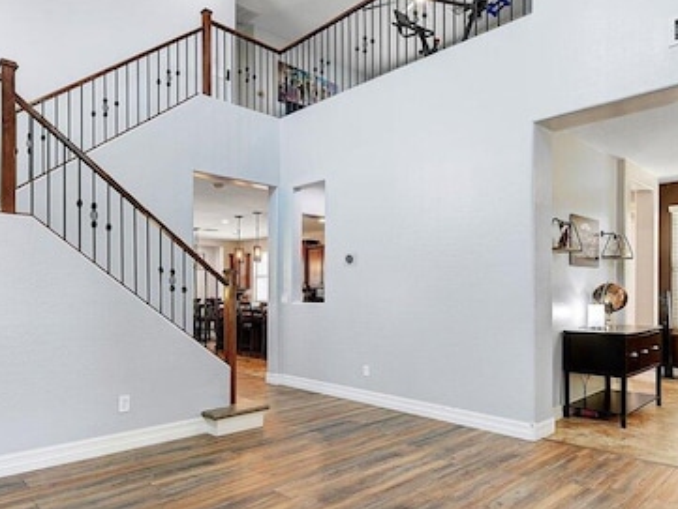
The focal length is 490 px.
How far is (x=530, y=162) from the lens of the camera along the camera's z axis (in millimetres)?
4315

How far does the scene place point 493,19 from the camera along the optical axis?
8.41 metres

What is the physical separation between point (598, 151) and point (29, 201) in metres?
6.19

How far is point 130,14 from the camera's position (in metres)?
6.46

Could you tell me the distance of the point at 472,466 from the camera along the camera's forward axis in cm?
348

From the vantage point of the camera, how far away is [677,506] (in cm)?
296

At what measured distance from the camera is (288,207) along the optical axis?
21.1ft

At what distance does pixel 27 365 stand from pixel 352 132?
13.2 feet

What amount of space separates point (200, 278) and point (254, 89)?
7.47 m

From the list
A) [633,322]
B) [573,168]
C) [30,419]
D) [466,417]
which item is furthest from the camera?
[633,322]

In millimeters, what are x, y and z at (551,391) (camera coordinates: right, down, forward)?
(1837, 1225, 4432)

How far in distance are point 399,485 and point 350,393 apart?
242 centimetres

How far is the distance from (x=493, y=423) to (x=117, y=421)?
3.15 metres

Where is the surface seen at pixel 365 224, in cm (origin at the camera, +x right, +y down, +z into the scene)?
(26, -31, 553)

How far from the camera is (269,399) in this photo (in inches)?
215

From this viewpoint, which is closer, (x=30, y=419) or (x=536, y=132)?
(x=30, y=419)

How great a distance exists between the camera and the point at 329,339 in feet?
19.1

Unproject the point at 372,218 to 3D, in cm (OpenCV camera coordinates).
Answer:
(34, -36, 546)

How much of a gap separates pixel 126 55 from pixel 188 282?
3197mm

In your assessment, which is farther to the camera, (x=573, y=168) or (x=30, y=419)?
(x=573, y=168)

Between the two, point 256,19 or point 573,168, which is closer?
point 573,168

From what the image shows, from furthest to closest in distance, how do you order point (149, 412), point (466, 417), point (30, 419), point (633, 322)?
point (633, 322) > point (466, 417) > point (149, 412) > point (30, 419)

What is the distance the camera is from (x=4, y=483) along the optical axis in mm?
2859
